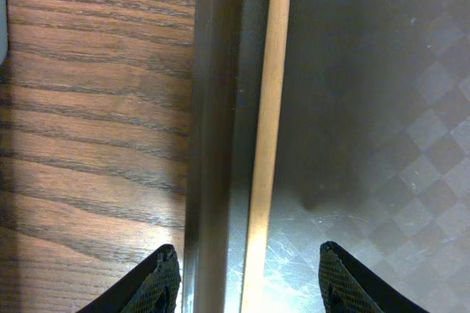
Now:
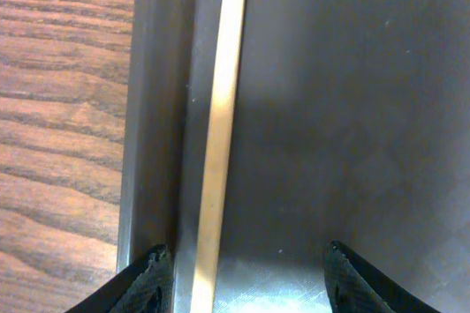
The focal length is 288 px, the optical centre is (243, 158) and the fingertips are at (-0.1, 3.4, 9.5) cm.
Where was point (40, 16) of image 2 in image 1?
[79, 7]
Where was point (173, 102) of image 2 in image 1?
[227, 91]
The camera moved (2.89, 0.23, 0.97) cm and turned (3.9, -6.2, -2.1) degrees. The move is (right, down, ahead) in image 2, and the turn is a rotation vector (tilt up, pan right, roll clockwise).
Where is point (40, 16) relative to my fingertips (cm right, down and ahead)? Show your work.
In image 1: (79, 7)
Lens distortion: small
Without the rotation = (79, 7) rotated by (-3.9, 6.2, 2.1) degrees = (127, 33)
Shift in x = 127 - 40 = 87 px
Pixels from centre = 127 - 243 = -116 px
Depth = (focal length * move right - pixels from centre * move ahead) / shift = (288 * 2.89 - (-116) * 0.97) / 87 = (832.32 - (-112.52)) / 87 = 944.84 / 87 = 10.9 cm
Right of the camera ≈ -7.8 cm
Down from the camera ≈ -5.5 cm
From the fingertips = (right, down, depth) - fingertips = (-7.8, -5.5, 10.9) - (-0.1, 3.4, 9.5) = (-7.7, -8.9, 1.4) cm
Between the fingers? no
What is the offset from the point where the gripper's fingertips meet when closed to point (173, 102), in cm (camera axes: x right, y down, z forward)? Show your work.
In image 1: (227, 91)
Lens distortion: small
Without the rotation = (227, 91) rotated by (-3.9, 6.2, 2.1) degrees = (260, 111)
Shift in x = 260 - 173 = 87 px
Pixels from centre = 260 - 243 = 17 px
Depth = (focal length * move right - pixels from centre * move ahead) / shift = (288 * 2.89 - 17 * 0.97) / 87 = (832.32 - 16.49) / 87 = 815.83 / 87 = 9.4 cm
Right of the camera = (x - centre x) * depth / focal length = (173 - 243) * 9.4 / 288 = -2.3 cm
Down from the camera = (y - centre y) * depth / focal length = (102 - 158) * 9.4 / 288 = -1.8 cm
From the fingertips = (right, down, depth) - fingertips = (-2.3, -1.8, 9.4) - (-0.1, 3.4, 9.5) = (-2.2, -5.2, -0.1) cm
Between the fingers? no
